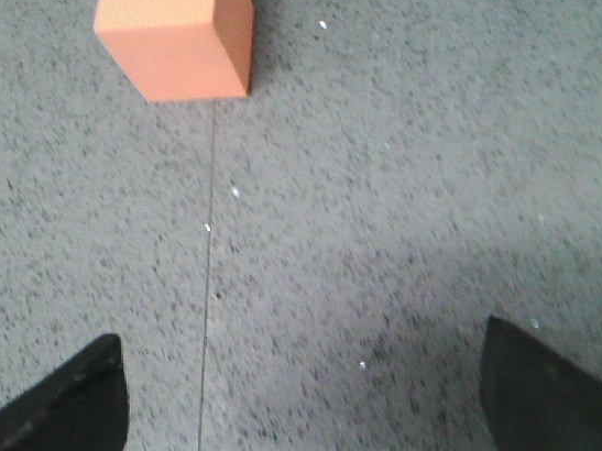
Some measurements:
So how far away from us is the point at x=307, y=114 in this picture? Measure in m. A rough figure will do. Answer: 0.30 m.
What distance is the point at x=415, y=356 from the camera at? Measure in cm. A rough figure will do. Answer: 25 cm.
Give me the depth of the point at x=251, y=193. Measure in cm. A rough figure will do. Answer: 29 cm.
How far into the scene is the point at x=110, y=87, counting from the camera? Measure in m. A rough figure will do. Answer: 0.33 m.
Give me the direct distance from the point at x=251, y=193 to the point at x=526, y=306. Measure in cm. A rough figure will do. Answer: 15 cm.
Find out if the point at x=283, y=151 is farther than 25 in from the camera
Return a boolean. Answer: False
